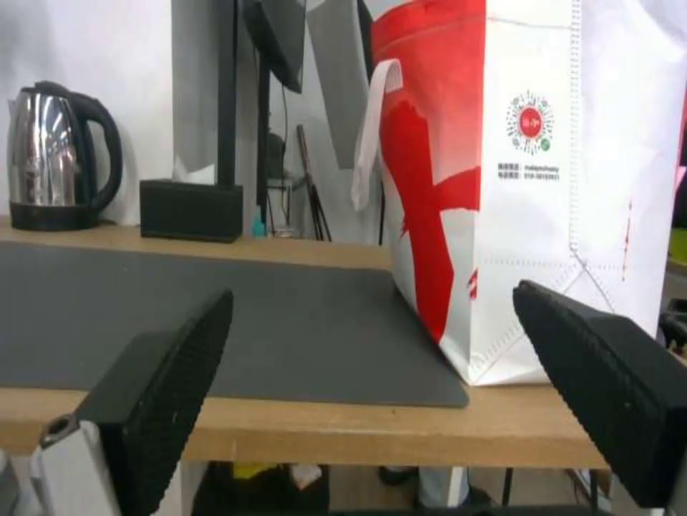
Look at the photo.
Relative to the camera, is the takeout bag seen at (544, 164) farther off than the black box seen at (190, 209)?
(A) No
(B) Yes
A
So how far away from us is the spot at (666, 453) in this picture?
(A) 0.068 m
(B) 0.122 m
A
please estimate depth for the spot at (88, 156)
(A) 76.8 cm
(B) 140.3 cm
A
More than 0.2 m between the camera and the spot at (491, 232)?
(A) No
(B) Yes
B
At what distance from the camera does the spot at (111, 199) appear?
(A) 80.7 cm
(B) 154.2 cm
A
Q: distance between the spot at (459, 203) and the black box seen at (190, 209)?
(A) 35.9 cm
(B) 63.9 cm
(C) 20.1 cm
B
